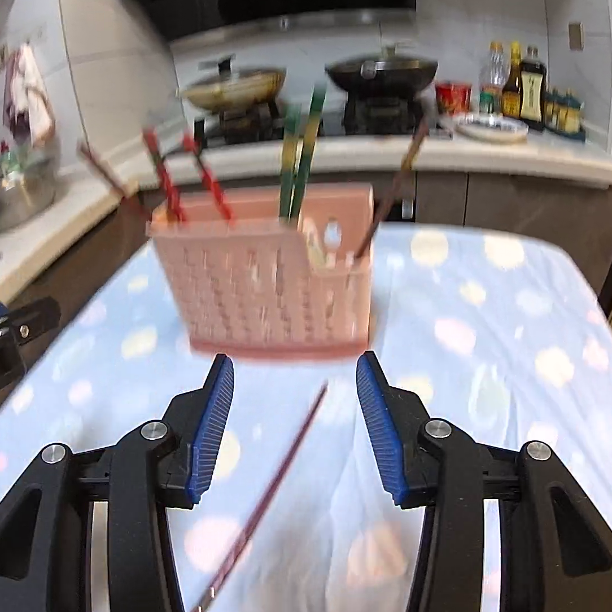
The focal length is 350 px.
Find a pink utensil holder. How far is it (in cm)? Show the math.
Location: (250, 293)
Edge pixels: (165, 272), (371, 272)
Apparent size = 371 - 165 = 206 px
Actual size: about 17.7 cm
Distance from the camera = focal length * actual size / apparent size = 350 * 17.7 / 206 = 30.1 cm
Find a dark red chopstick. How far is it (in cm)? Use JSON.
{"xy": [190, 143], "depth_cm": 29.7}
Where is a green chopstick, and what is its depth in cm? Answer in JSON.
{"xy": [303, 174], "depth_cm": 21.9}
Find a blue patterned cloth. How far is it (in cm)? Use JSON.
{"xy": [491, 324], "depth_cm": 33.6}
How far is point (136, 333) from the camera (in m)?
0.390
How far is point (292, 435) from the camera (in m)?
0.267
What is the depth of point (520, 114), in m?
0.821
